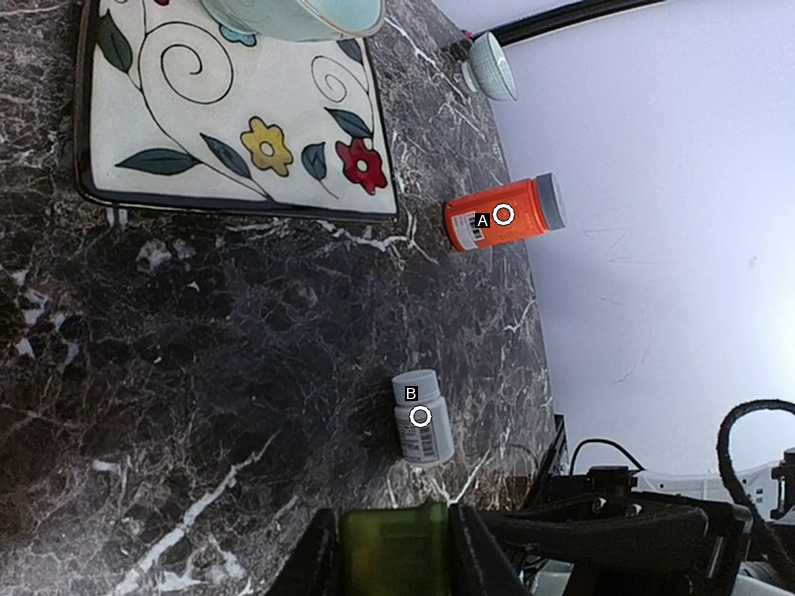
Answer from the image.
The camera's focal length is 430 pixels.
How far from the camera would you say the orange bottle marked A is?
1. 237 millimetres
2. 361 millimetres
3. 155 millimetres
2
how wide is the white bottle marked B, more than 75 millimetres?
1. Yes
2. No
2
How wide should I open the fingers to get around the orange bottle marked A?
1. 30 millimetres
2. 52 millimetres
2
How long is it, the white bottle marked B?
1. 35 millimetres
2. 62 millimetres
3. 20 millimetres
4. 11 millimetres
2
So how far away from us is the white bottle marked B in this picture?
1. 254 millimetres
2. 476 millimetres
1
